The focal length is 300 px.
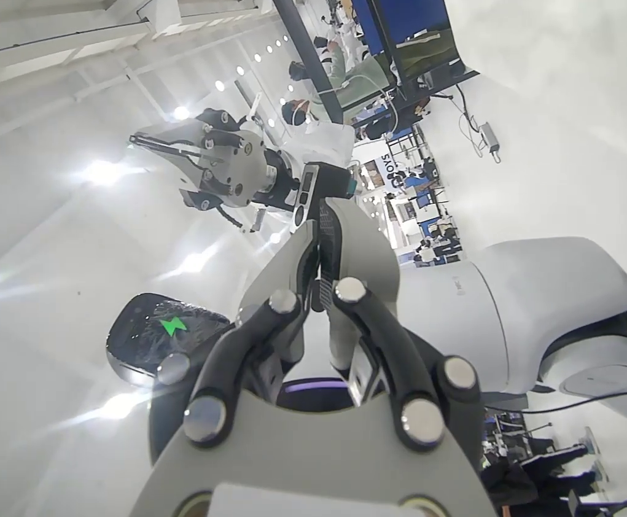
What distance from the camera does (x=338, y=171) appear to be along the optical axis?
0.244 m

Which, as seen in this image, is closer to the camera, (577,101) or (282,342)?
(282,342)

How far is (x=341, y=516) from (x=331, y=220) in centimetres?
8.5

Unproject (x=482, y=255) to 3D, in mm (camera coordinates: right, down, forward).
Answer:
(297, -5, 514)

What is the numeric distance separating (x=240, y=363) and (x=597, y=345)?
0.546m

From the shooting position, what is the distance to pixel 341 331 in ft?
0.322

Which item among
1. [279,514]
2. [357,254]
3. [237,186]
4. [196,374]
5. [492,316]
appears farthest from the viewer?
[492,316]

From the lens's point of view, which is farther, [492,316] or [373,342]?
[492,316]

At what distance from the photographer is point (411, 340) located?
3.14 inches

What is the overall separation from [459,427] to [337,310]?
4.1cm

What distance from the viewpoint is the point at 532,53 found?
0.319 metres

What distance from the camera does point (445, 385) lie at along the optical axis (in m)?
0.073

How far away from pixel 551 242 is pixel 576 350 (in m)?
0.163

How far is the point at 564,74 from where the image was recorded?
279 mm

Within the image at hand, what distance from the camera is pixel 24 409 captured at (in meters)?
3.062

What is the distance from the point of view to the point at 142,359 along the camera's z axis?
58.0 cm

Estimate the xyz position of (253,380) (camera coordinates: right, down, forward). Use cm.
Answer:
(-1.5, 3.2, 7.9)

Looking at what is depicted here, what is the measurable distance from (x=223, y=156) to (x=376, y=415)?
239 millimetres

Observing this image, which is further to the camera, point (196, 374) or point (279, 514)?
point (196, 374)

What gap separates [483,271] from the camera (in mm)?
483

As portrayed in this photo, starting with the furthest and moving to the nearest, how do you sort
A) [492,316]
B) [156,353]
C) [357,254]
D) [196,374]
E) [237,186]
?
[156,353] → [492,316] → [237,186] → [357,254] → [196,374]

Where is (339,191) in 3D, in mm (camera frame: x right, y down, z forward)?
(25, -57, 250)

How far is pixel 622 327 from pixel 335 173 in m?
0.475
